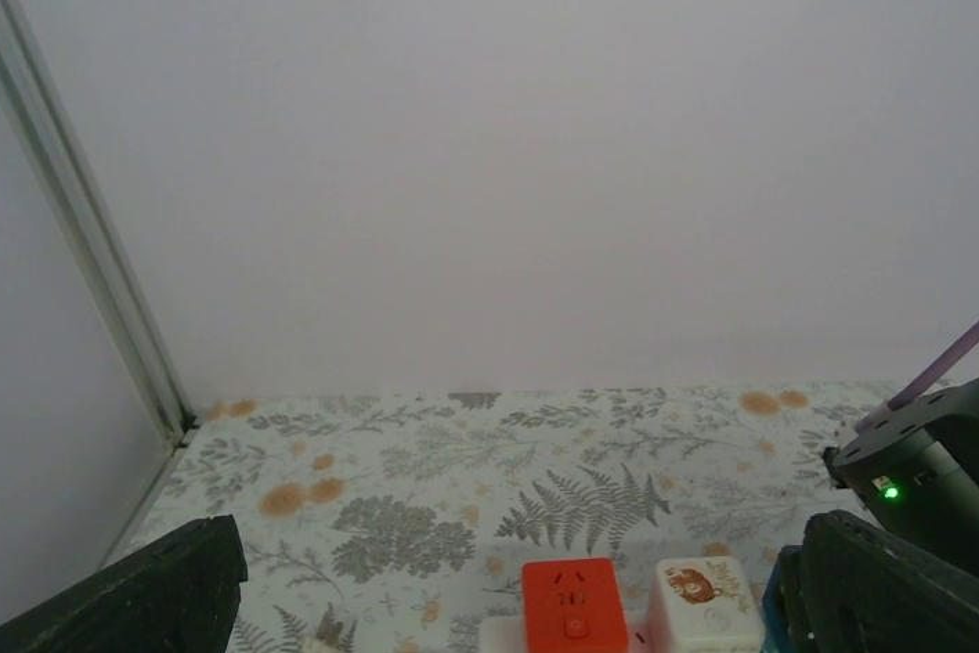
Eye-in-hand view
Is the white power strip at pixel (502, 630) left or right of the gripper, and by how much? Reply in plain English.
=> For the white power strip at pixel (502, 630): 0.3 inches to the left.
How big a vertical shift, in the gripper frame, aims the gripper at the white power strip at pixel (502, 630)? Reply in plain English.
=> It's 11.9 inches down.
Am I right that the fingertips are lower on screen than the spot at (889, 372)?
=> Yes.
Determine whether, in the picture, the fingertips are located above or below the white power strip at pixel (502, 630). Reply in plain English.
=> The fingertips appear above the white power strip at pixel (502, 630) in the picture.
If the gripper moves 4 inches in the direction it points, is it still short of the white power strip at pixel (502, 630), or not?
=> yes
